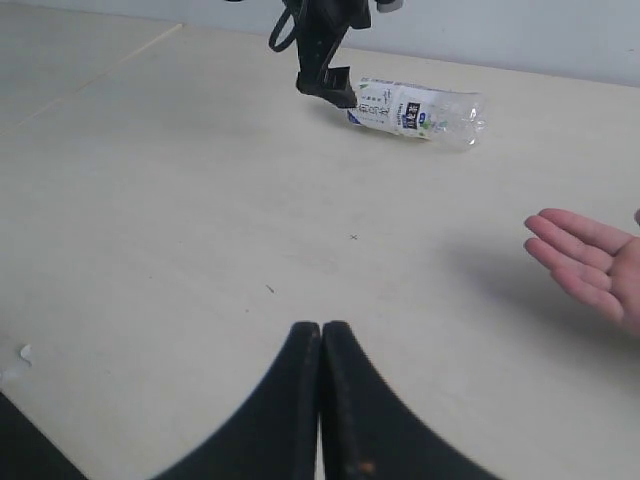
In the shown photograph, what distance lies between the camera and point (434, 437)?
0.07m

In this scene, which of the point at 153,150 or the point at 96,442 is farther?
the point at 153,150

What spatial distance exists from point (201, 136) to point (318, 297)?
35.6 centimetres

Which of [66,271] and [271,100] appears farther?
[271,100]

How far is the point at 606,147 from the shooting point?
551 mm

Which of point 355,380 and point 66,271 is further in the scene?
point 66,271

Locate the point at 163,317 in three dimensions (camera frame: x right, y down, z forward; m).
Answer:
(-0.157, 0.097, 0.503)

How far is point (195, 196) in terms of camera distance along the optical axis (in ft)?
2.07

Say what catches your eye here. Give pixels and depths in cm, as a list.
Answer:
- bottle (416, 107): 58.0 cm

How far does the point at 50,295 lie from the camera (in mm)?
554

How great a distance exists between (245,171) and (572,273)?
1.369ft

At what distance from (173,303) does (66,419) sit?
137 millimetres

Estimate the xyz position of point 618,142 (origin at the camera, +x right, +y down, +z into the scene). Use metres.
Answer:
(0.334, -0.088, 0.554)

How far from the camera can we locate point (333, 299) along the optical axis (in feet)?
1.57

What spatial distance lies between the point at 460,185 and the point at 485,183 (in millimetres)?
27

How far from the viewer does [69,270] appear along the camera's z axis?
0.58 m

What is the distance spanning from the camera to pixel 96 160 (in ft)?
2.40

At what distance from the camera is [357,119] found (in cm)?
63.8
